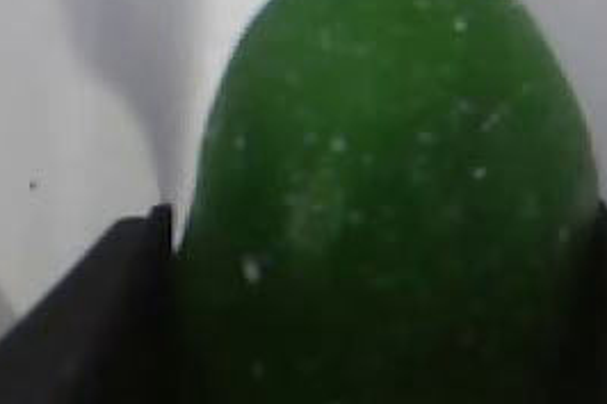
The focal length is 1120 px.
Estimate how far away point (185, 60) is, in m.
0.140
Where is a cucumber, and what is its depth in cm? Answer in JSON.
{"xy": [384, 265], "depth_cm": 9.4}
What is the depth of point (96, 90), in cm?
14.3
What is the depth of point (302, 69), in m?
0.097
